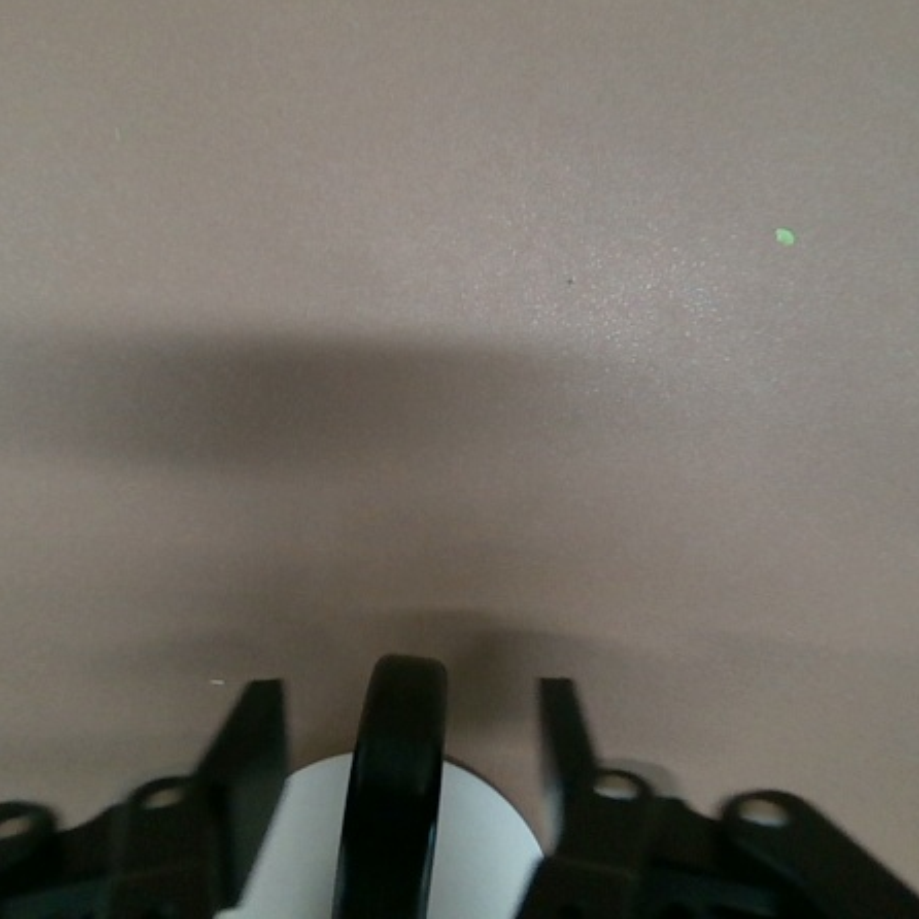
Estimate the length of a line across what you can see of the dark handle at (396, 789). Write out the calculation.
Physical size ≈ 1.7 cm
Edge pixels: (348, 784), (439, 794)
Apparent size = √((439 − 348)² + (794 − 784)²) = 92 px
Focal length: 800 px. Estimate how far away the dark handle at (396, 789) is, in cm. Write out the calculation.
Depth = focal length × physical size ÷ apparent size = 800 × 1.7 ÷ 92 = 14.8 cm
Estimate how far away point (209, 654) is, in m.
0.201
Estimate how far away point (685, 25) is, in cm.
18.5
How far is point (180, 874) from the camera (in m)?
0.091
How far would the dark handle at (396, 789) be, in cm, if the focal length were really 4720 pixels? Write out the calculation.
Depth = focal length × physical size ÷ apparent size = 4720 × 1.7 ÷ 92 = 87.2 cm
